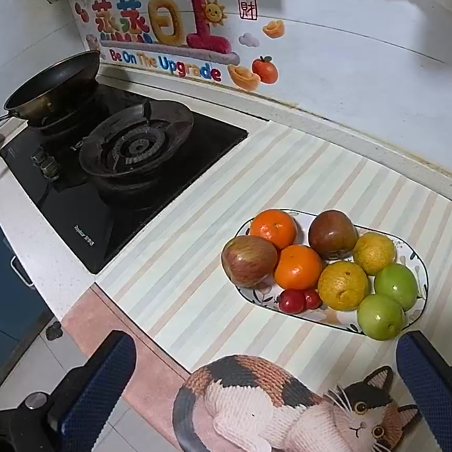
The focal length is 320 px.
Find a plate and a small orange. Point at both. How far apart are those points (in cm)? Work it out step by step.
Plate: at (263, 295), depth ≈ 41.0 cm
Small orange: at (298, 270), depth ≈ 37.8 cm
Difference across the image ≈ 5.5 cm
Depth difference = 41.0 − 37.8 = 3.2 cm
Total distance = √(difference across the image² + depth difference²) = √(5.5² + 3.2²) = 6.4 cm
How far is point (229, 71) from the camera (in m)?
0.618
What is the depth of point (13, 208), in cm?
56.2
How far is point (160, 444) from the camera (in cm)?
93.9
